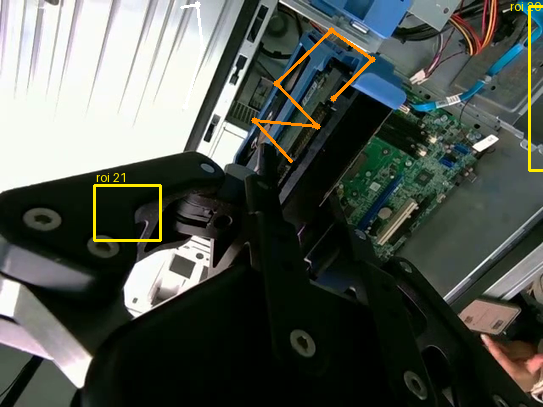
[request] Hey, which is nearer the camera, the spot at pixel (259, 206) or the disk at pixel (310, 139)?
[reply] spot at pixel (259, 206)
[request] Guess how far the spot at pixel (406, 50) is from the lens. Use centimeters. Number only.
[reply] 39.9
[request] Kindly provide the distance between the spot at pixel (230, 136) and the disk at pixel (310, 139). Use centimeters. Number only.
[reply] 17.7
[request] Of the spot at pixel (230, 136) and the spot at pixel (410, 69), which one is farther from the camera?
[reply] spot at pixel (410, 69)
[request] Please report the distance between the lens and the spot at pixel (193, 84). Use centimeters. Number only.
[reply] 43.7
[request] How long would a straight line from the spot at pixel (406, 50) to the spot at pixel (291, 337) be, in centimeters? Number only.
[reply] 42.4
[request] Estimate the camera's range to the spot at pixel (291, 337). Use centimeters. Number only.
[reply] 6.6
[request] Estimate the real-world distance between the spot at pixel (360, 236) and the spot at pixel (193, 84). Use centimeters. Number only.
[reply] 37.8
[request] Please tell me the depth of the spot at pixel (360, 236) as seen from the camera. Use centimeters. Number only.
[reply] 12.5
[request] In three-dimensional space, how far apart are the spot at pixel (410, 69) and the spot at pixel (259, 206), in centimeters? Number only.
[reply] 38.8
